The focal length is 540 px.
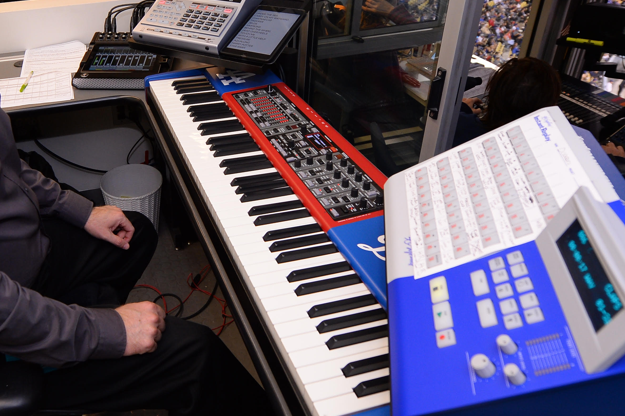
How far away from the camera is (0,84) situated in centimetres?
185

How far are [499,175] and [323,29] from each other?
1245mm

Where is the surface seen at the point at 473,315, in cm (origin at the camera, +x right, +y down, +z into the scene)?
(19, 13, 77)

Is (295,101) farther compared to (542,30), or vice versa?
(542,30)

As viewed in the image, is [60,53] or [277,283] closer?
[277,283]

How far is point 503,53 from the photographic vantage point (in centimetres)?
295

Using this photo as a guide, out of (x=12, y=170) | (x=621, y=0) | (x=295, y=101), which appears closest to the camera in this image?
(x=12, y=170)

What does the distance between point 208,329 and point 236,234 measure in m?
0.28

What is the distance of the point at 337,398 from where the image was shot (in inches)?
34.7

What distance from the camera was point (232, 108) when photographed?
5.16ft

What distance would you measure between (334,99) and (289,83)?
0.78ft

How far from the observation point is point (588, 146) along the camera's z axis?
97 centimetres

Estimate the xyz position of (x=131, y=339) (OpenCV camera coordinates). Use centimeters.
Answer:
(-39, 28, 113)

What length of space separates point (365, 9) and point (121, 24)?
116cm

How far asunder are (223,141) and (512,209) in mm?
777

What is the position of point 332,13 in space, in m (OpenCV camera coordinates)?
(0.07, -0.71, 1.97)

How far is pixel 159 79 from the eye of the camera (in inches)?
67.9

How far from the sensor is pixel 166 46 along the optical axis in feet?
5.53

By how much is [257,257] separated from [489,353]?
0.50 meters

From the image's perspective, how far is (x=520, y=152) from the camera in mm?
951

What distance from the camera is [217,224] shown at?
1.19 meters

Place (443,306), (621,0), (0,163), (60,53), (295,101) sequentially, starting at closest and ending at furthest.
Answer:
(443,306) → (0,163) → (295,101) → (60,53) → (621,0)

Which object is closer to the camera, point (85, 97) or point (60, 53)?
point (85, 97)
